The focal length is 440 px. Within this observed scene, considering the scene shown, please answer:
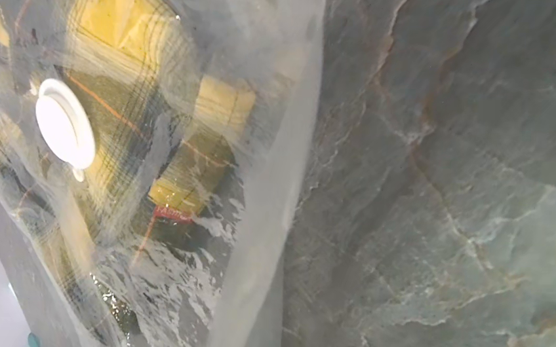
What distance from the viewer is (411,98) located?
15.4cm

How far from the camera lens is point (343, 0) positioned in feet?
0.512

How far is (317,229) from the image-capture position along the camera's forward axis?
19.8cm

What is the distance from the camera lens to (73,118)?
0.795 ft

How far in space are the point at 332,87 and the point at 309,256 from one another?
0.241 feet

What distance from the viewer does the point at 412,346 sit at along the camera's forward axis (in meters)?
0.186

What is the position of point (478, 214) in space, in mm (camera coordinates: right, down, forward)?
(59, 11, 154)

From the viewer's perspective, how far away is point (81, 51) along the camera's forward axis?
215mm

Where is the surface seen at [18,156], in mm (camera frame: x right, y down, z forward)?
(-233, -14, 357)

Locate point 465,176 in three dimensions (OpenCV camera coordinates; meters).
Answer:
(0.055, 0.000, 0.153)

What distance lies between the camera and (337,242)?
0.631ft

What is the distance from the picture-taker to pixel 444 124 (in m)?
0.151

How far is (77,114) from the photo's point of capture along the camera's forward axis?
239 millimetres
